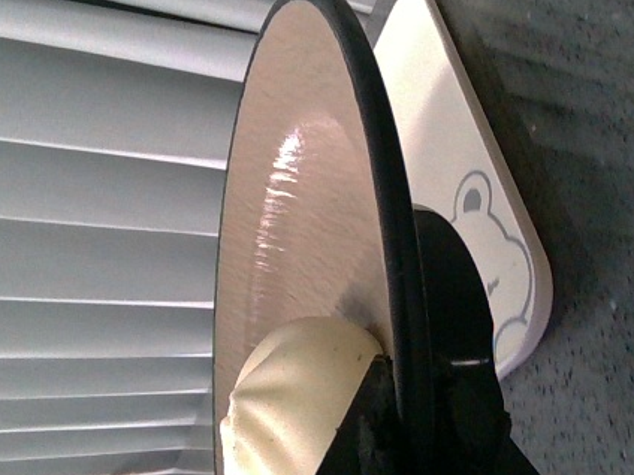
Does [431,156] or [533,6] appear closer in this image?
[533,6]

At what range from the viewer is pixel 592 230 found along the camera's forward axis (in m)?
0.222

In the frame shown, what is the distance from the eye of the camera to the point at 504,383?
262 mm

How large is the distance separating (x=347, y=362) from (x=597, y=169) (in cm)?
14.7

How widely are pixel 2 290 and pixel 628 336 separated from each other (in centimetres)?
71.4

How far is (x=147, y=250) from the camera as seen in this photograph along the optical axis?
0.740 m

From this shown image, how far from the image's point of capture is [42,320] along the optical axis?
814 millimetres

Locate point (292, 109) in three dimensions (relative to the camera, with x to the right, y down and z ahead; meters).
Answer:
(-0.007, -0.038, 0.179)

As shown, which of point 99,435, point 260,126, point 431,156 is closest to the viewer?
point 260,126

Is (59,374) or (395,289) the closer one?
(395,289)

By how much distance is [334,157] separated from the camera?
16.3cm

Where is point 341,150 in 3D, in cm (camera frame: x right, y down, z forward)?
(0.7, -2.3, 15.7)

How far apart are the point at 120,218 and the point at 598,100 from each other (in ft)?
1.708

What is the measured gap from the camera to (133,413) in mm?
1078

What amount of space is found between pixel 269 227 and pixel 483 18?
0.621ft

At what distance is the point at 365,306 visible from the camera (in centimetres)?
15.2

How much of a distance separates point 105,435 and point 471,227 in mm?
1036

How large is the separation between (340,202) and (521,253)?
125mm

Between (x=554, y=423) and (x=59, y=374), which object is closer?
(x=554, y=423)

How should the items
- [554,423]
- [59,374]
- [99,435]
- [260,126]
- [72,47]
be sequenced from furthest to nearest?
[99,435], [59,374], [72,47], [554,423], [260,126]

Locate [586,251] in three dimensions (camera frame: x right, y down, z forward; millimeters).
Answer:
(104, 5, 224)

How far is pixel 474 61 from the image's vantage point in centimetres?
32.4

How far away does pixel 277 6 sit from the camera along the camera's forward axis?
0.163 metres
